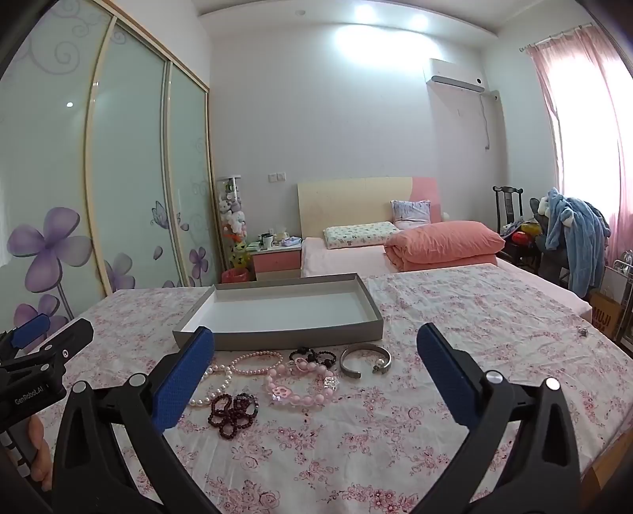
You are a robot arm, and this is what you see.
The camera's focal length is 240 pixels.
Can you tell how far point column 257, row 227 is from the camera? Answer: 2.47 m
Point column 238, row 113 is further than point column 322, row 325 by how much? Answer: 1.76 m
What's the distance to point column 432, row 115 from the camera position? Answer: 2.20 m
Camera distance of point column 516, row 220? Answer: 2.04 m
please estimate depth for point column 122, row 272 Answer: 1.01 m
Give me the direct distance from point column 432, row 115 to point column 238, row 113. Answer: 2.13 m
I want to know how far point column 257, row 227 is from point column 122, row 272. Answer: 1.57 m
